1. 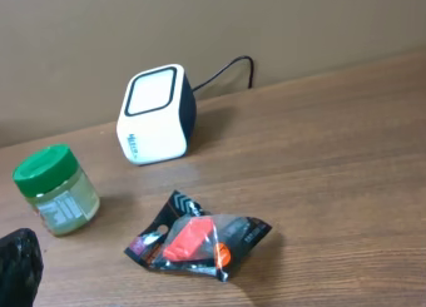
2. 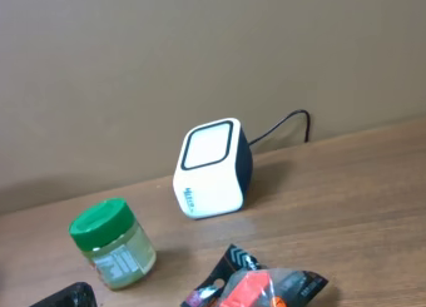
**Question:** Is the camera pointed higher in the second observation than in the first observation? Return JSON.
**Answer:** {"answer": "yes"}

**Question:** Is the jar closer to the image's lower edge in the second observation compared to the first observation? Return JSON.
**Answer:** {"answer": "yes"}

